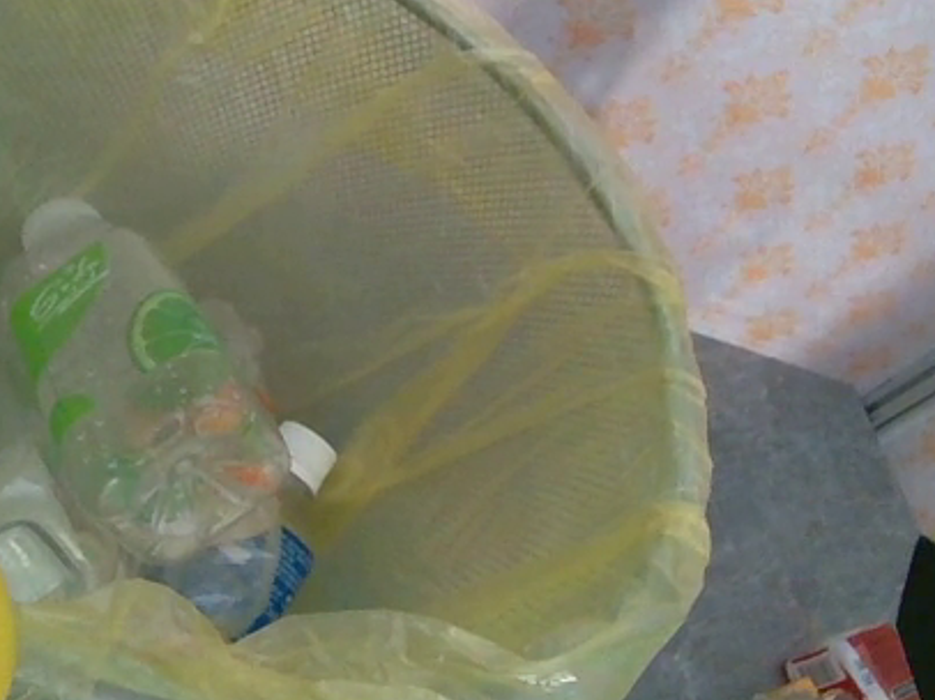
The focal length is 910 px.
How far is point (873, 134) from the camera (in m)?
0.663
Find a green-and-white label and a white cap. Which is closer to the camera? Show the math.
Green-and-white label: pixel (51, 309), depth ≈ 30.3 cm
White cap: pixel (56, 212), depth ≈ 35.7 cm
Comparison: 30.3 < 35.7
Closer: green-and-white label
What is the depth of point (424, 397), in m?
0.369
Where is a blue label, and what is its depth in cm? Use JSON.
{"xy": [298, 558], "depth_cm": 37.6}
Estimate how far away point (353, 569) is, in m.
0.368
